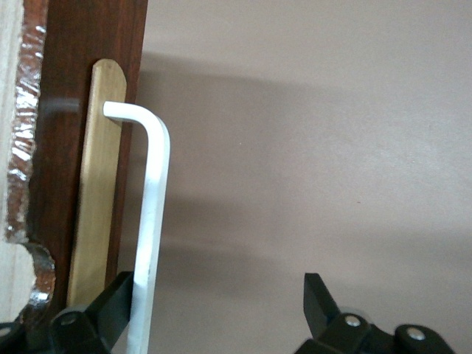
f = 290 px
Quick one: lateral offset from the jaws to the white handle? 0.042 meters to the left
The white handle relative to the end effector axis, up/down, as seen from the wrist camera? 0.096 meters up
